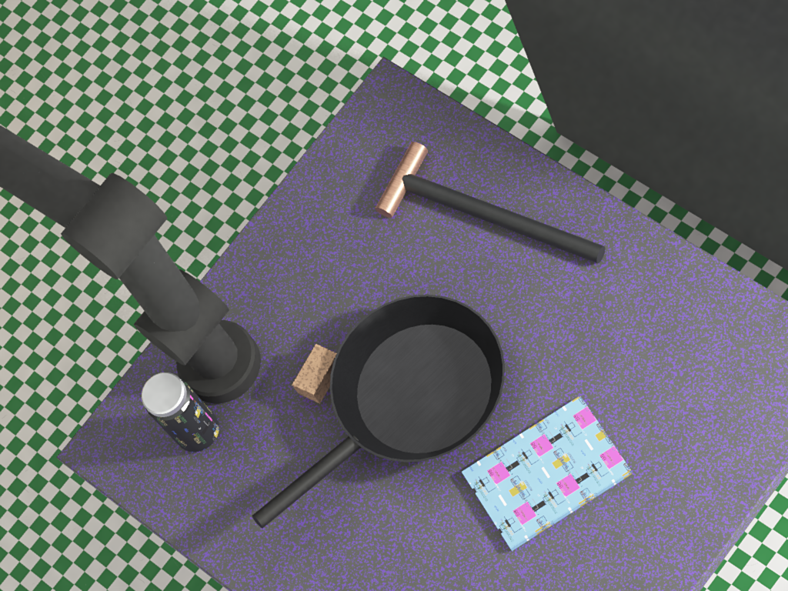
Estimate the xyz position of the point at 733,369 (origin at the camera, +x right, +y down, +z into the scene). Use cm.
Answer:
(44.4, 9.7, 301.5)

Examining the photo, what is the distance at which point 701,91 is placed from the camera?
10.915 ft

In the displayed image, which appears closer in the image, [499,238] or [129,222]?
[129,222]

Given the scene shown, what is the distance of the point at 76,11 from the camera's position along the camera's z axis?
14.147ft

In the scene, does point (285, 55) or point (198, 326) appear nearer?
point (198, 326)

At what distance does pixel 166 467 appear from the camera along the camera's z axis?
3161 millimetres

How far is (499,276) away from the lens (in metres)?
3.153

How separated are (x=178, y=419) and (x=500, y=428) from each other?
1.398 ft

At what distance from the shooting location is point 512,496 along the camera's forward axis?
3009mm

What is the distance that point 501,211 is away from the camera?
10.383 feet

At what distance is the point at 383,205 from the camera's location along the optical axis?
3212 mm

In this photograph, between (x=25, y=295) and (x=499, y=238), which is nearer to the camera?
(x=499, y=238)

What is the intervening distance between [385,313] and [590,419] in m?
0.322

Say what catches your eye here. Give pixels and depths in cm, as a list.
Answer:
- hammer (476, 208): 317.6 cm
- pan (408, 387): 311.6 cm

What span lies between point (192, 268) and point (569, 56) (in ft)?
2.723

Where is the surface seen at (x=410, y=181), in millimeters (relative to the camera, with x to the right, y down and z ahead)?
(23, -158, 3217)

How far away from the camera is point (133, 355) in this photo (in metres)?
3.987

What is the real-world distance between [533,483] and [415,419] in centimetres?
19.2
